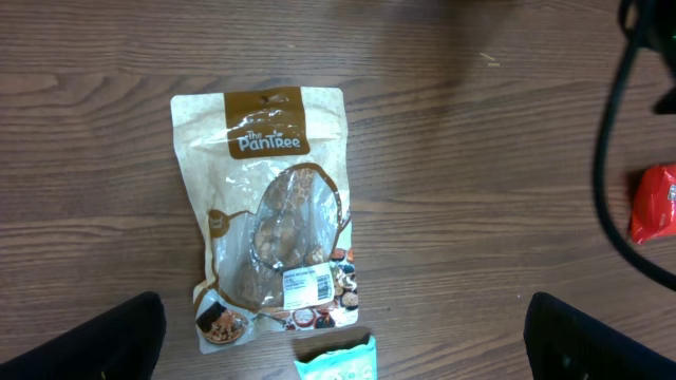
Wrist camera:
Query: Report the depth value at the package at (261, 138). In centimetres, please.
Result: about 29.6 centimetres
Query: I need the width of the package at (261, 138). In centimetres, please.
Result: about 13.4 centimetres
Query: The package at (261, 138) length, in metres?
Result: about 0.216 metres
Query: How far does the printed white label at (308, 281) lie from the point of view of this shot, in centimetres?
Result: about 31.5 centimetres
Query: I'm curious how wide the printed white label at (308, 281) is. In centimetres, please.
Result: about 4.6 centimetres
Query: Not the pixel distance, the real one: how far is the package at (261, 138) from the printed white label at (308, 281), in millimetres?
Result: about 135 millimetres
